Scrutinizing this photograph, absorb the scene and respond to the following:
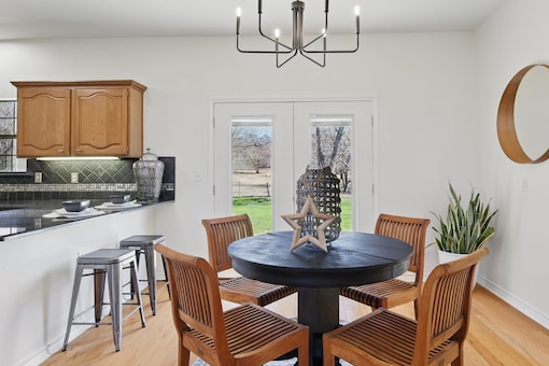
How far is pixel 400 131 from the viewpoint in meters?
3.86

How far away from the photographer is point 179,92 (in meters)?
4.09

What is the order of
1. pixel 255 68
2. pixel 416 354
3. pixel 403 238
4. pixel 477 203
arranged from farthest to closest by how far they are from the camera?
pixel 255 68
pixel 477 203
pixel 403 238
pixel 416 354

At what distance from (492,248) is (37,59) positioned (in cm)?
530

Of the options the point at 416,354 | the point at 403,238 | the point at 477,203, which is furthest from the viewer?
the point at 477,203

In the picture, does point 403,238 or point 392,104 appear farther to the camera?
point 392,104

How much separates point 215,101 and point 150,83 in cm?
77

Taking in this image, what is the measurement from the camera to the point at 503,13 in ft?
10.5

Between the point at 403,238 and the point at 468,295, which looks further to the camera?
the point at 403,238

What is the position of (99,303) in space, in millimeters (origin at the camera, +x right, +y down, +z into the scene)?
(-1319, 907, 2853)

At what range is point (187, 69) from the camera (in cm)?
408

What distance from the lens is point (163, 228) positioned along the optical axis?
414 centimetres

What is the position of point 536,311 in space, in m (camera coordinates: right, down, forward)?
(2.09, 1.02, 2.78)

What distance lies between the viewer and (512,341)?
2469 millimetres

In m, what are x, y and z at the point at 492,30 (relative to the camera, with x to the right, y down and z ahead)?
(2.15, -1.50, 3.40)

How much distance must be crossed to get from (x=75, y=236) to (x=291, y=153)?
2.16 metres

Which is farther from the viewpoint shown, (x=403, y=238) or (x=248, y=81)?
(x=248, y=81)

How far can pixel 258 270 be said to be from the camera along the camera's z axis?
5.55ft

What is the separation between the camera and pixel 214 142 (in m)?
4.07

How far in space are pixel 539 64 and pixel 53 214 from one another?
3879 mm

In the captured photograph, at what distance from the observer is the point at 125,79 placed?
412 cm

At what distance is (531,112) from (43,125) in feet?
15.3

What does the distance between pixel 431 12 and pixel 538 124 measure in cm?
144
